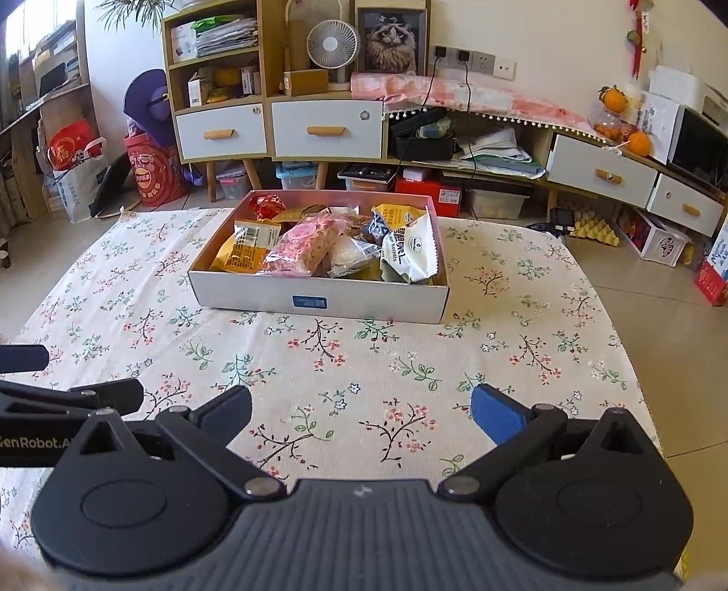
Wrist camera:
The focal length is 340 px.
**Question:** Find a shallow white cardboard box and give the pixel. If it isn't there, say 'can't see it'.
**Answer:** (x=319, y=298)

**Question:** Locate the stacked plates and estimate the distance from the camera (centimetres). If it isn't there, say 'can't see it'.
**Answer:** can't see it

**Question:** Report the depth value at the yellow bag at (x=248, y=248). If it isn't there, say 'can't see it'.
**Answer:** 31.6 cm

**Question:** Locate a pink packet and estimate the distance from the camera (centimetres). If it isn't there, say 'can't see it'.
**Answer:** (x=303, y=246), 29.9 cm

